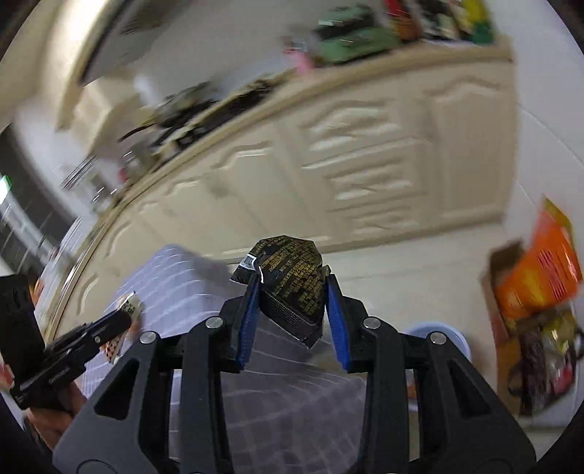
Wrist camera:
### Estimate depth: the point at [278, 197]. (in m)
The z-distance from the camera to the point at [278, 197] is 0.913 meters.

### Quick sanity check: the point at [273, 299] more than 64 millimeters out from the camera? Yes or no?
yes

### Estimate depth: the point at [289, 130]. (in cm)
From where the picture was taken, the point at [289, 130] is about 67.6 centimeters away.

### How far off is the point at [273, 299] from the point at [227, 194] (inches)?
distance from the point at [227, 194] to the point at [273, 299] is roughly 35.6 inches

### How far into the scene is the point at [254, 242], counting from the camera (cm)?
Seen from the camera, the point at [254, 242] lies at a depth of 119.6 centimeters.

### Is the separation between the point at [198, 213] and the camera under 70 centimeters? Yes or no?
no

